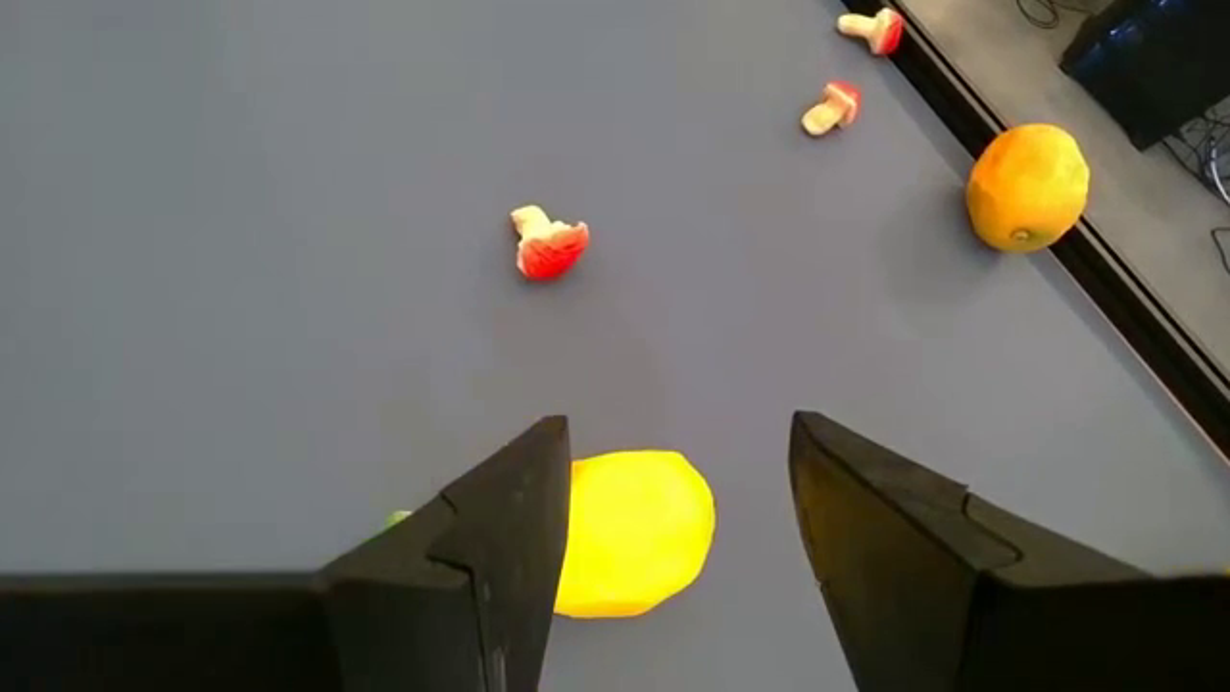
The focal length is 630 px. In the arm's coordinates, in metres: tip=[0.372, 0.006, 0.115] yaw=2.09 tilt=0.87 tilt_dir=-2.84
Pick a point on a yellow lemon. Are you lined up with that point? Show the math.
Yellow lemon: at (642, 516)
Spot straight below the gripper: (579, 535)
Error right in the image: about 0.019 m
Error up in the image: about 0.007 m
Image right, in the arm's axes = (cos(yaw), sin(yaw)) = (cos(2.09), sin(2.09)) = (-0.496, 0.868)
Image up, in the arm's axes = (-sin(yaw), cos(yaw)) = (-0.868, -0.496)
Move = error right * image right + error up * image up = 0.019 * (-0.496, 0.868) + 0.007 * (-0.868, -0.496) = (-0.015, 0.013) m
Target = tip + move = (0.372, 0.006) + (-0.015, 0.013) = (0.357, 0.019) m
Length of the move = sqrt((-0.015)^2 + 0.013^2) = 0.01985 m
Lined up (within 0.02 m)? 0.01985 < 0.02, so yes
